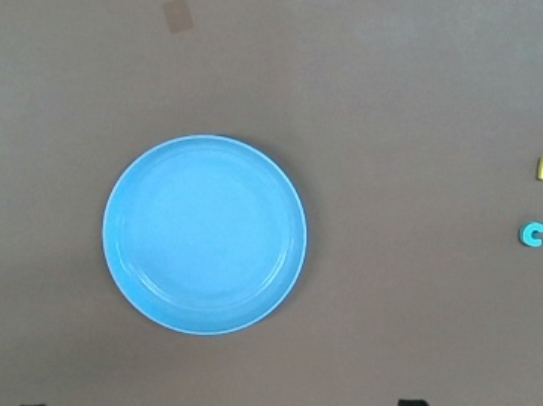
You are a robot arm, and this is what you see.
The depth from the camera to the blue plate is 58.7 centimetres.
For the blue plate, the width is 19.6 centimetres.
